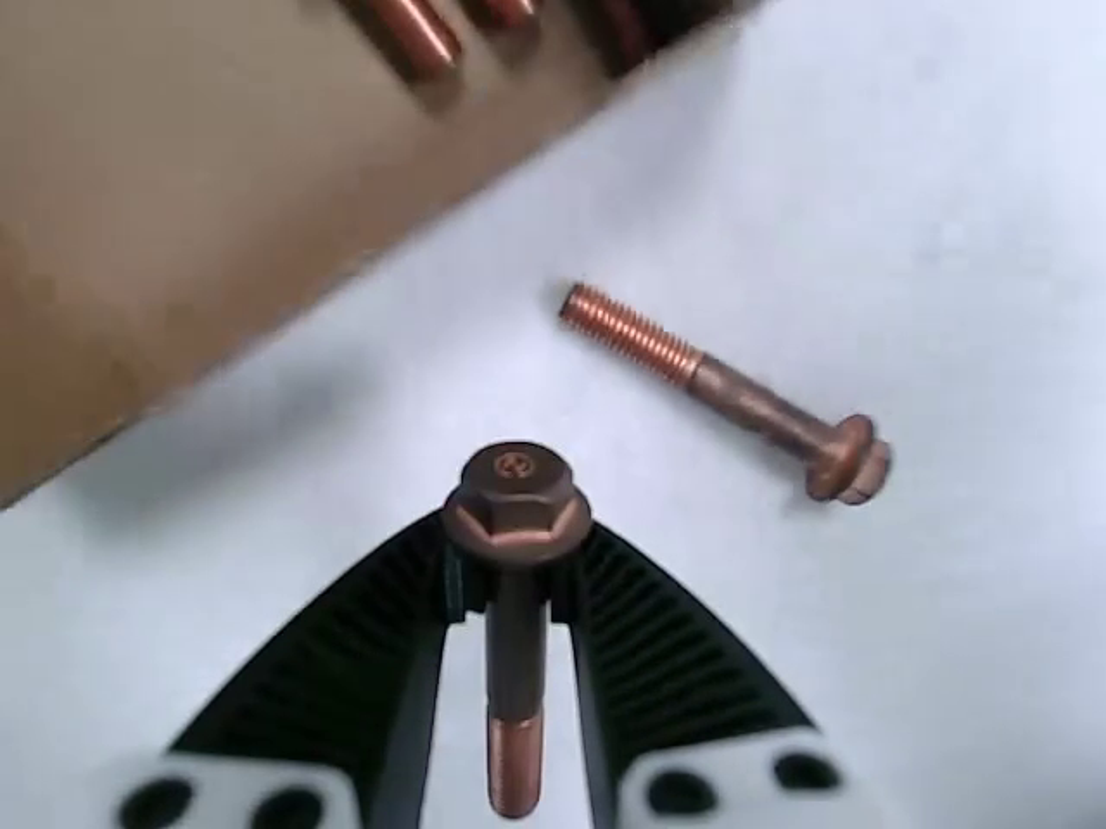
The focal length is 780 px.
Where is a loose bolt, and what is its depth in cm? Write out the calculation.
Pixel: (726, 394)
Edge pixels: (570, 329), (885, 480)
Apparent size = √((885 − 570)² + (480 − 329)²) = 349 px
Actual size ≈ 6.8 cm
Distance = focal length × actual size / apparent size = 780 × 6.8 / 349 = 15.2 cm
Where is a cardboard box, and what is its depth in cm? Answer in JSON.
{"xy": [175, 208], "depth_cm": 14.9}
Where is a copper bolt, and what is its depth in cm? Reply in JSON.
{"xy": [514, 657], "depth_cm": 12.8}
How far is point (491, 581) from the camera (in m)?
0.12
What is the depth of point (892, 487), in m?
0.17
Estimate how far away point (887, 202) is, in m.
0.15
